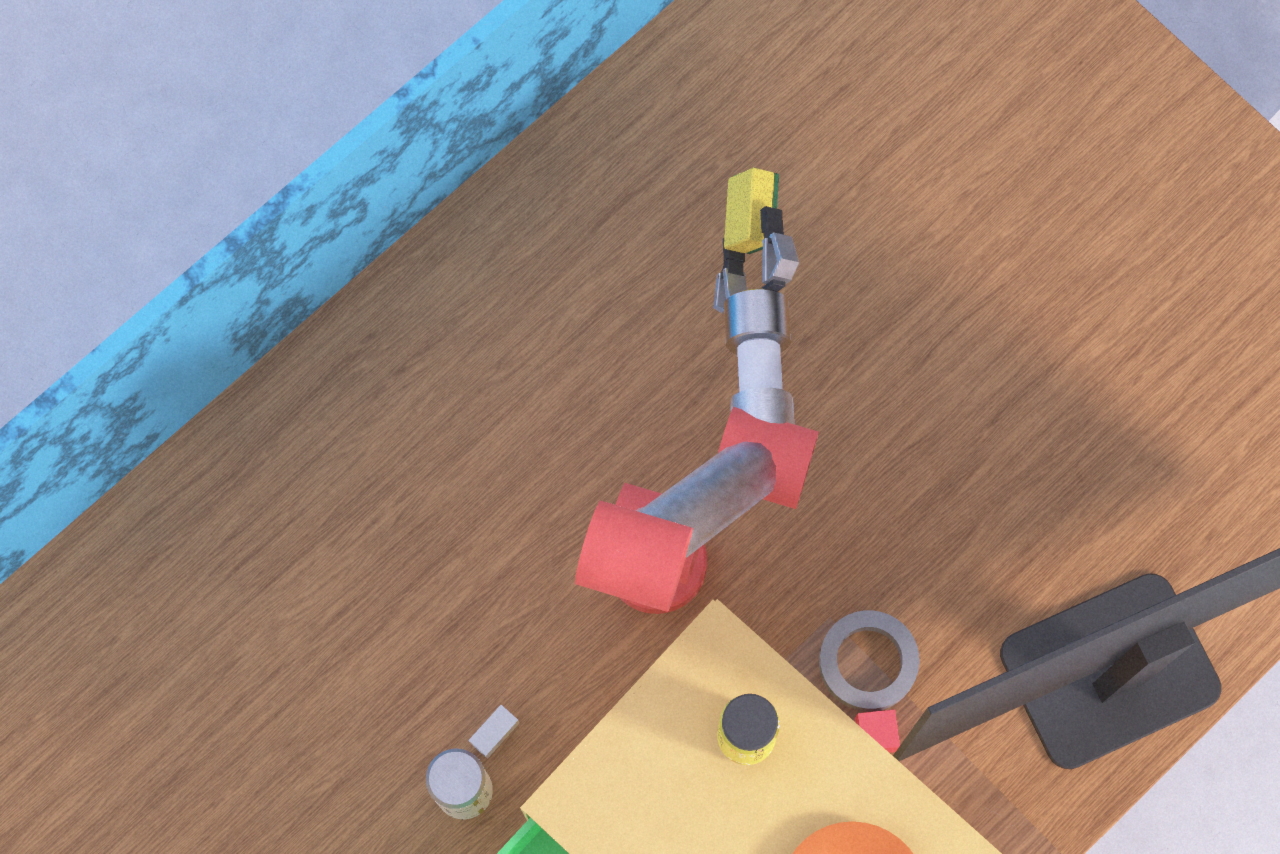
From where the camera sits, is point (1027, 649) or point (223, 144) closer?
point (1027, 649)

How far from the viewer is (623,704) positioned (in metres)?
2.493

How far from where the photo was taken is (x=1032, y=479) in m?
2.805

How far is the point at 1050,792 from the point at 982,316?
57.7 centimetres

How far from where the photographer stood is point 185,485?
2.813 metres

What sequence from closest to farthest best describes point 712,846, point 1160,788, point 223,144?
point 712,846 < point 1160,788 < point 223,144

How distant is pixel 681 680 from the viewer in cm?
250.0

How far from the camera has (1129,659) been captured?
99.52 inches

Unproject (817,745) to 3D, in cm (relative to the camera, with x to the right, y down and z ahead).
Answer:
(18.7, 33.5, 248.0)

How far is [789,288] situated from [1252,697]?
41.60 inches

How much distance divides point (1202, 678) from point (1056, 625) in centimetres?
17.7

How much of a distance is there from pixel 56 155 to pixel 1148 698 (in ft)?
6.270

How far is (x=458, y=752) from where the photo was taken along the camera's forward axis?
2.604 metres

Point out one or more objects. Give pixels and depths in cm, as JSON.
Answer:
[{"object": "sponge", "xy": [748, 208], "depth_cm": 267.9}]

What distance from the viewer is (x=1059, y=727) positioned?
8.914 ft

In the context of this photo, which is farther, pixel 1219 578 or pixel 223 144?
pixel 223 144

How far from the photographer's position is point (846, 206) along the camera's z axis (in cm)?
289.9

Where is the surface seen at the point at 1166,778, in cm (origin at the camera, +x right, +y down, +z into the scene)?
(75.7, 50.6, 339.2)
